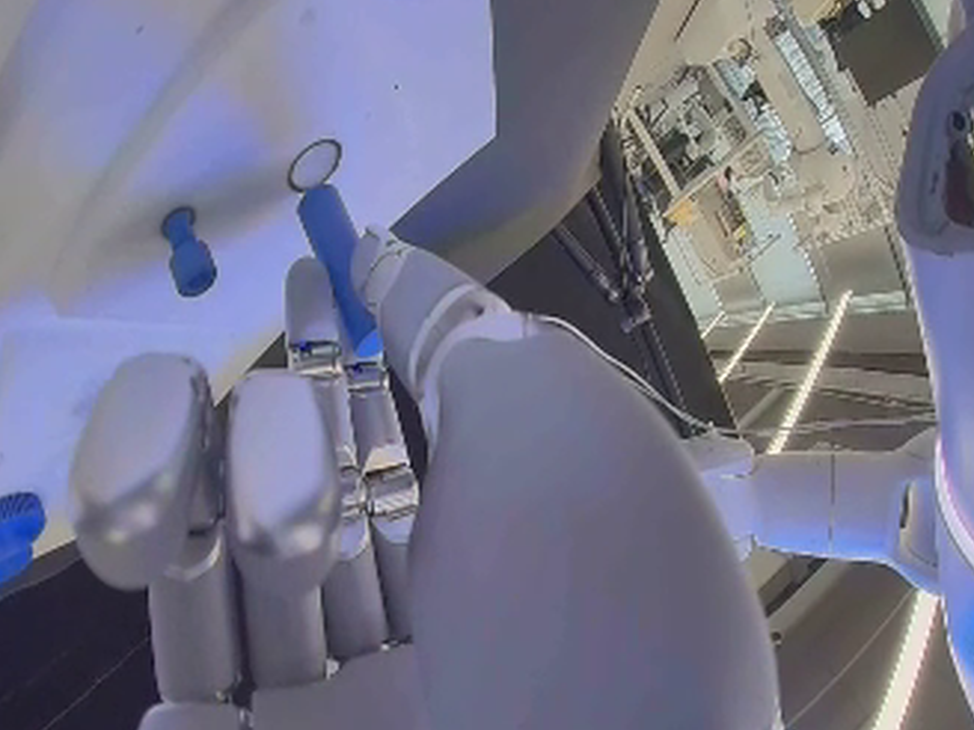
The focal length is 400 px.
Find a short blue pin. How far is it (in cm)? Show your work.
Position in the image: (188, 253)
Edge pixels: (178, 209), (200, 295)
Span in pixels = √((200 - 178)² + (295 - 209)²) = 89 px
Physical span ≈ 2.4 cm
Depth = focal length · physical span / span in pixels = 400 · 2.4 / 89 = 10.8 cm
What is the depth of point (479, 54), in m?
0.15
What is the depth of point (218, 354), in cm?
20.0
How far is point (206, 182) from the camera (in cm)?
10.3
